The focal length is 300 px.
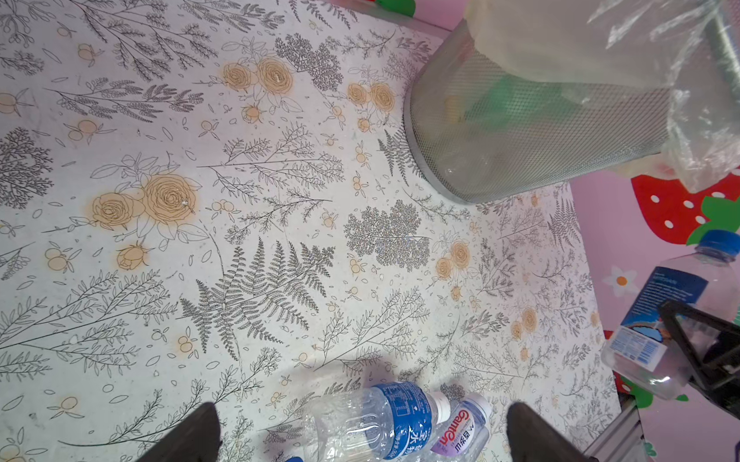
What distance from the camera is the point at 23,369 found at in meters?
0.201

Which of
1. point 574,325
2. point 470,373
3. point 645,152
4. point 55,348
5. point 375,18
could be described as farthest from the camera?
point 574,325

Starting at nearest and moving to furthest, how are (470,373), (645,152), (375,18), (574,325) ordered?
(645,152), (470,373), (375,18), (574,325)

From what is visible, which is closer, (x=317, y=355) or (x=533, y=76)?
(x=533, y=76)

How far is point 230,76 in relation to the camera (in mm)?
314

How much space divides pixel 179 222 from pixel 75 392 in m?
0.139

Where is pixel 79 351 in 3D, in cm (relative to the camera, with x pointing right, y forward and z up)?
(-22.0, 21.8, -8.6)

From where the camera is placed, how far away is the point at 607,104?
0.242 metres

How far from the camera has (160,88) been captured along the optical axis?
280mm

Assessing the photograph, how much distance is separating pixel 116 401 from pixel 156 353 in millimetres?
39

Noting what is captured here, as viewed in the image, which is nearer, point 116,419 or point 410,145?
point 116,419

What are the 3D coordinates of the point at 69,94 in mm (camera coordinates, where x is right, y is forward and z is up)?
(-246, 246, 104)

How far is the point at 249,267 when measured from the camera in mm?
287

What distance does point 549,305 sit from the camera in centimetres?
51.6

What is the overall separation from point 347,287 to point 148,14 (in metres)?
0.315

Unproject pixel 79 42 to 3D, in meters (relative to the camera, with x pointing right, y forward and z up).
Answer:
(-0.246, 0.257, 0.150)

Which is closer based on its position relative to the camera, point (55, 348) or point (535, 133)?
point (55, 348)

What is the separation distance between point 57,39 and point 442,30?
0.497 metres

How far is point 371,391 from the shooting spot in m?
0.287

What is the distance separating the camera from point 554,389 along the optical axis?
1.580 feet

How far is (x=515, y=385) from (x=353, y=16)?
546mm

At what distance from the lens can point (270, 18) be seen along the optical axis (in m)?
0.350

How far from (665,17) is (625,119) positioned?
7.2cm
